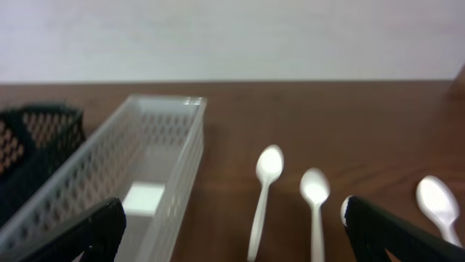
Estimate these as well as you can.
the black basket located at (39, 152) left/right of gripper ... Left
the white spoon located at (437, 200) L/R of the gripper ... Right
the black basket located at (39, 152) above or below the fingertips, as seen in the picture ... Above
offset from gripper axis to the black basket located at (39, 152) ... Left: 0.219 m, down: 0.063 m
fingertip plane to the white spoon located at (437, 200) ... 0.167 m
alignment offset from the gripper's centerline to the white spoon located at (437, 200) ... Right: 0.266 m, down: 0.137 m
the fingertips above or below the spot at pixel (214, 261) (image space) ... Above
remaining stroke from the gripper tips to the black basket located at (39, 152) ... 0.158 m
